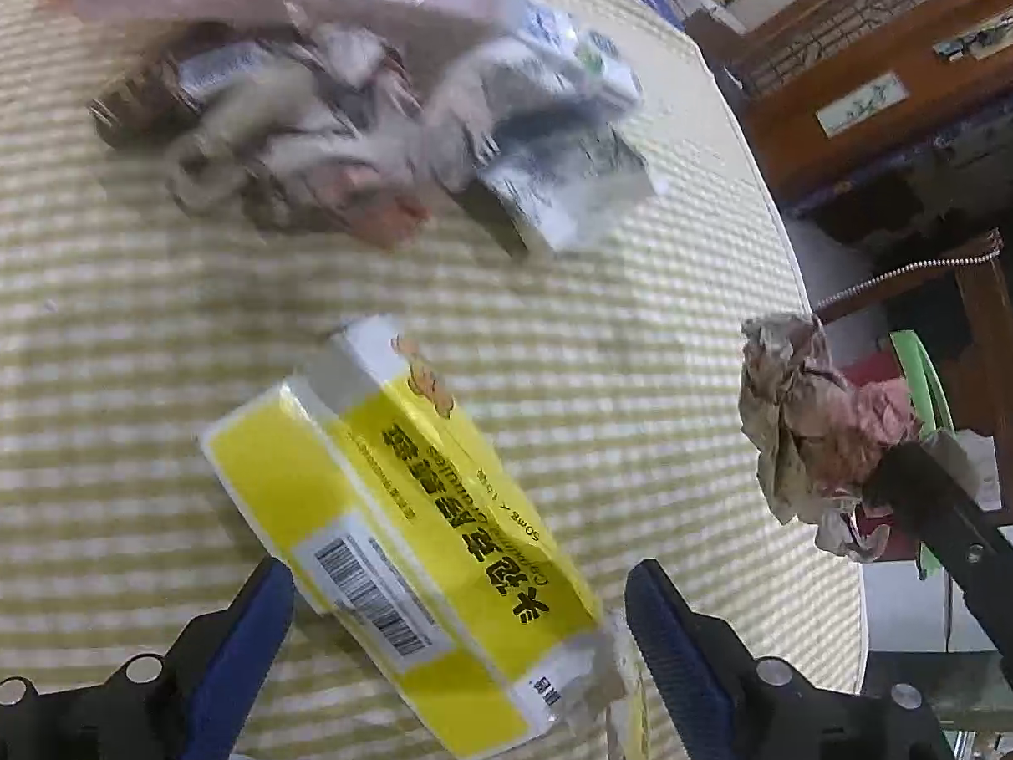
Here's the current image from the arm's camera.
> Does the yellow carton at (x=358, y=469) fit in 0.02 meters of space side to side? (yes/no)
No.
> How far is the yellow carton at (x=358, y=469) from me, looking through this camera (metres)?
Looks like 0.103 meters.
